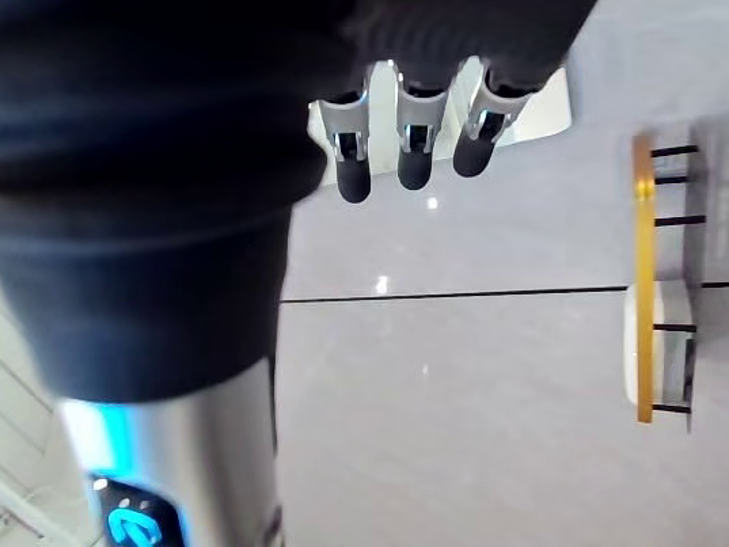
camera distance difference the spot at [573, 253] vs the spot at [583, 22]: 406 mm.
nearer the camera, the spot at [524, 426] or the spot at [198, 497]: The spot at [198, 497].
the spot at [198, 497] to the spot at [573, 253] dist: 497 mm.
